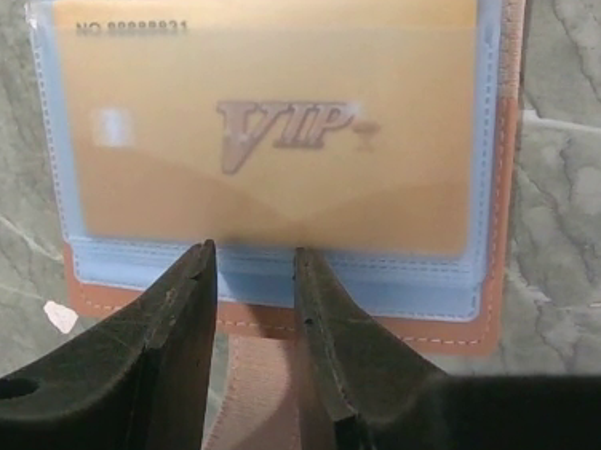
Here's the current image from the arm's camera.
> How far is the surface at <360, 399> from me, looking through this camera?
73 mm
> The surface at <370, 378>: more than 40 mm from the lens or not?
Yes
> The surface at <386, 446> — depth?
44 mm
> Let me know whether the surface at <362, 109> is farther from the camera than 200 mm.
No
